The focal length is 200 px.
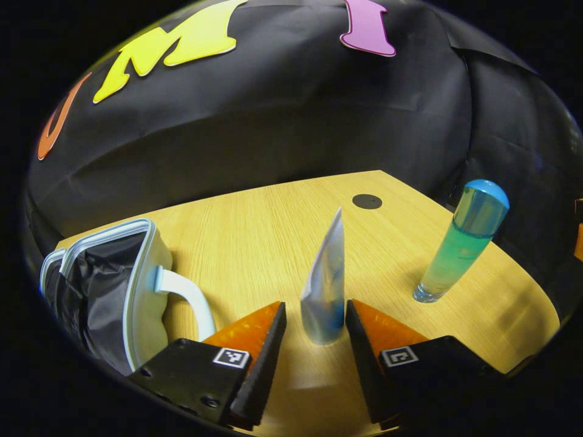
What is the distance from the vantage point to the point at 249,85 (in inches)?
10.35

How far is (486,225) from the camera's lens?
2.89 inches

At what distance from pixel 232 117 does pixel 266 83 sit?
3.66 inches

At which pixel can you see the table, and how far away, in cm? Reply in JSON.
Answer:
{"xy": [248, 243], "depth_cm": 24.1}

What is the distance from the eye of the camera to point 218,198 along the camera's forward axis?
36.3 centimetres

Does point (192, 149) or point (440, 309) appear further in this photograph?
point (192, 149)

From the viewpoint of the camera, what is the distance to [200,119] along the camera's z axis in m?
0.28

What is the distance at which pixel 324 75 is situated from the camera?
10.88 inches

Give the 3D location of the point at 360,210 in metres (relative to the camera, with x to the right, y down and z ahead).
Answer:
(0.104, -0.015, 0.282)

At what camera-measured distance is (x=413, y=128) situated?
39.7cm

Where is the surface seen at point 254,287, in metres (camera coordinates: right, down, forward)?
(-0.038, 0.078, 0.181)

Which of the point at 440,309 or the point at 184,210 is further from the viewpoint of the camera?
the point at 184,210

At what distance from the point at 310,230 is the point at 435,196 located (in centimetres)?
51.6

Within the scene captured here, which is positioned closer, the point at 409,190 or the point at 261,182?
the point at 409,190

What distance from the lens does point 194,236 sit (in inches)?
10.40

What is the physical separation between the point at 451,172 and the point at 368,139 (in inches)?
12.48

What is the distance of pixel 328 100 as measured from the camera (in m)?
0.31

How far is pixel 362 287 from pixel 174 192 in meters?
0.39
